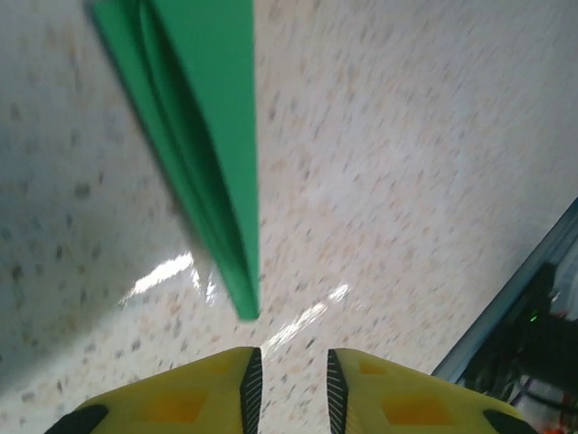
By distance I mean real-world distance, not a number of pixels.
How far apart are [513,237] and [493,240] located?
0.05 meters

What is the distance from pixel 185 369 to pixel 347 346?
0.12 meters

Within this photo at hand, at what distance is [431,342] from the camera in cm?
25.5

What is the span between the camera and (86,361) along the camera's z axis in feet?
0.34

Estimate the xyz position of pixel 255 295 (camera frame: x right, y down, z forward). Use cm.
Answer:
(-1.1, 2.7, 13.3)

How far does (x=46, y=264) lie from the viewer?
9.2cm

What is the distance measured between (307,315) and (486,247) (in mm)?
192

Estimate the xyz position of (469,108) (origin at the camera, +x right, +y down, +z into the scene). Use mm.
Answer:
(105, -63, 227)

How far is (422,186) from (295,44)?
0.362 feet

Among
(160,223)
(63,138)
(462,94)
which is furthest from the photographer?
(462,94)

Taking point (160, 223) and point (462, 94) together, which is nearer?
point (160, 223)

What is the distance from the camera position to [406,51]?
17.4 cm

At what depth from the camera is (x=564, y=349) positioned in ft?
1.07

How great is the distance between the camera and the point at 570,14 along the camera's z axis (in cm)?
32.0

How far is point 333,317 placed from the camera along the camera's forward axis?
0.571 feet

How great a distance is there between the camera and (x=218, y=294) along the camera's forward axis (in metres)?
0.13

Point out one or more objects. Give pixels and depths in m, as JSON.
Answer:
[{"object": "paper", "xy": [209, 132], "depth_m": 0.110}]

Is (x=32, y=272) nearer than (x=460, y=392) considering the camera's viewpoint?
No
